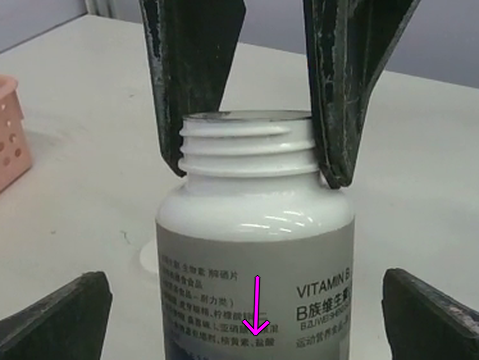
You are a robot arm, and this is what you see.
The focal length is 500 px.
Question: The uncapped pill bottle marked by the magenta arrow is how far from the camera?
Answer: Roughly 10.6cm

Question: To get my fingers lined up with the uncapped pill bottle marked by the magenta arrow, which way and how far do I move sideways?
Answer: Right by 0.3cm

